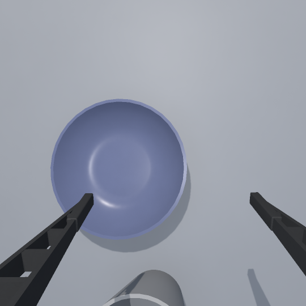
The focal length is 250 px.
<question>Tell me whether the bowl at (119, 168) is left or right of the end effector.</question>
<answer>left</answer>
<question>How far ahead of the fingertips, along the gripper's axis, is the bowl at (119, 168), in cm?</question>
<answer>around 12.7 cm</answer>
